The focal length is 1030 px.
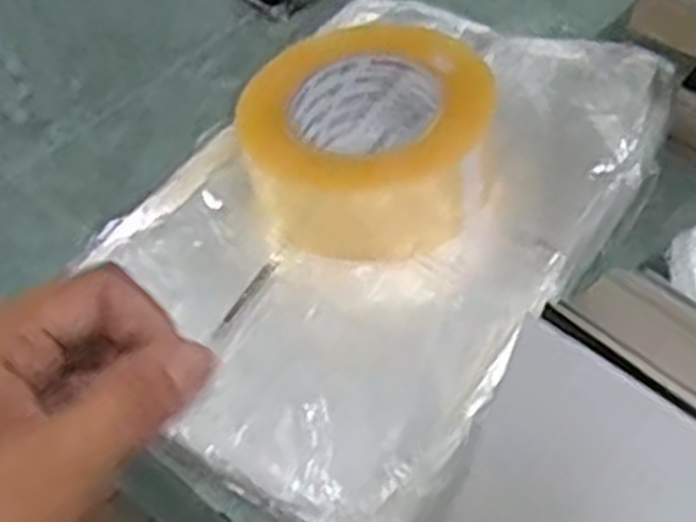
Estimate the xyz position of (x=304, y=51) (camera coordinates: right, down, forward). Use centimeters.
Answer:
(-2.4, -11.6, 57.2)

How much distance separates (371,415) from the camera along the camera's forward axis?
46.5 centimetres

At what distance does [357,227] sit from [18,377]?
27.9 centimetres

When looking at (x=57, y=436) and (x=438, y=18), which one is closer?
(x=57, y=436)

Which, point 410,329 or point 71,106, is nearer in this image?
point 410,329

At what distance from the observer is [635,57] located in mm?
580

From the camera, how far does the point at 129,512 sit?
1.09 m

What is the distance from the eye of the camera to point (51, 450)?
0.856ft

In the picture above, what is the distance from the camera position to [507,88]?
59.4cm

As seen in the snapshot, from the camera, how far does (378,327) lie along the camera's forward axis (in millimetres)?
502

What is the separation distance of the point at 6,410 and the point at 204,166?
1.056ft

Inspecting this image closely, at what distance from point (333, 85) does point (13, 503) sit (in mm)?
353

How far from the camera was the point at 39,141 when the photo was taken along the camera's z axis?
66.1 centimetres

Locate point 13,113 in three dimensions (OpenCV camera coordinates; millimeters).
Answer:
(-218, -97, 685)

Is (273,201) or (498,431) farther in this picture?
(273,201)

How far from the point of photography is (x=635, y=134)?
0.55 metres

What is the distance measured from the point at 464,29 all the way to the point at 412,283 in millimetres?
205

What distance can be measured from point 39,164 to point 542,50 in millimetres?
318

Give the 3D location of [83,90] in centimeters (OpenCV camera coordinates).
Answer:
(-17.3, -11.2, 68.4)

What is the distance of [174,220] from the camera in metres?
0.56

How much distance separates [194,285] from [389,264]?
0.10m

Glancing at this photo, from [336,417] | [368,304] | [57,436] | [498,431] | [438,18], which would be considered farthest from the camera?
[438,18]

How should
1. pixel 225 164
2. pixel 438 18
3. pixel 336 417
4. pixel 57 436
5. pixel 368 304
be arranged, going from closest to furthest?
pixel 57 436, pixel 336 417, pixel 368 304, pixel 225 164, pixel 438 18
